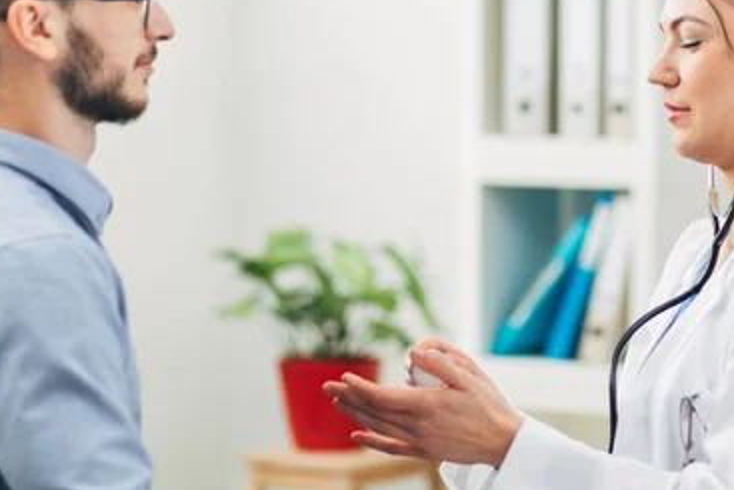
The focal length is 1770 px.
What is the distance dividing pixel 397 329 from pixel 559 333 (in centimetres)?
37

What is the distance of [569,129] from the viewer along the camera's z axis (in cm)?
367

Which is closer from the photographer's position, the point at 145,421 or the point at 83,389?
the point at 83,389

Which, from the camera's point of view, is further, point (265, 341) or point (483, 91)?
point (265, 341)

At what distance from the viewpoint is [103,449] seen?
1.38 m

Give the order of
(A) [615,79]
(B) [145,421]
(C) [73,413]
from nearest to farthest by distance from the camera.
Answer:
(C) [73,413]
(A) [615,79]
(B) [145,421]

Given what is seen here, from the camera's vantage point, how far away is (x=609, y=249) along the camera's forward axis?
363cm

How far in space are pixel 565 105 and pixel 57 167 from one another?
2240 mm

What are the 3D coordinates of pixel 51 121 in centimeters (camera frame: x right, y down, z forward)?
(-28, -11, 160)

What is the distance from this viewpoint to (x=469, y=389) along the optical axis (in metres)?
1.75

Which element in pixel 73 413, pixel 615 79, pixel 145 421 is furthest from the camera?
pixel 145 421

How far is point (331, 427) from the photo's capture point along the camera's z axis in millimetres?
3898

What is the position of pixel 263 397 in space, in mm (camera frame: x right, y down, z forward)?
(-266, 389, 4567)

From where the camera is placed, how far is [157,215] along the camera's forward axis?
170 inches

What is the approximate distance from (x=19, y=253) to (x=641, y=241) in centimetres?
229

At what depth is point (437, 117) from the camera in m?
4.33

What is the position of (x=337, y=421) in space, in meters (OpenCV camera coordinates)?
(-0.07, 0.38, 3.89)

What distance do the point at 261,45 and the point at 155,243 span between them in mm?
612

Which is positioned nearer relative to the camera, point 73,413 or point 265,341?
point 73,413

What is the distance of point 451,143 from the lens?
4312 mm

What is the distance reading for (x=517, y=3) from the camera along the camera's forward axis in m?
3.68

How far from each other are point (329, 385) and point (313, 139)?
2.77 m

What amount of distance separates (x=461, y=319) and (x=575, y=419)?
327mm
